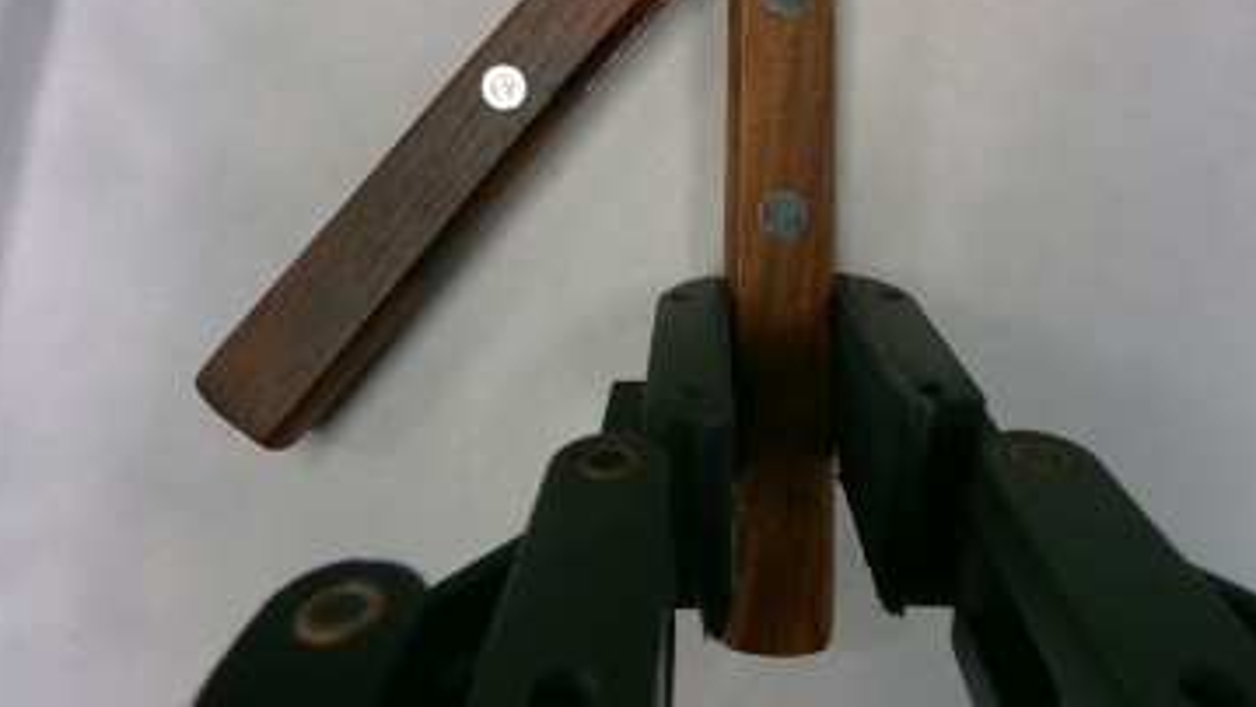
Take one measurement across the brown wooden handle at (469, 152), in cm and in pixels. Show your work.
True size ≈ 1.4 cm
Edges: (424, 115), (510, 187)
Size in the image = sqrt((510 - 424)^2 + (187 - 115)^2) = 112 px
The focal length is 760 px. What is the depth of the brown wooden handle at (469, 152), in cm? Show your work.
Depth = focal length * true size / size in the image = 760 * 1.4 / 112 = 9.5 cm
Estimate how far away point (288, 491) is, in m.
0.116
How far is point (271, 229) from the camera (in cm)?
11.2
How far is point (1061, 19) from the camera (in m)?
0.104
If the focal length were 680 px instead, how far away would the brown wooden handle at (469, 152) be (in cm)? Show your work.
Depth = focal length * true size / size in the image = 680 * 1.4 / 112 = 8.5 cm
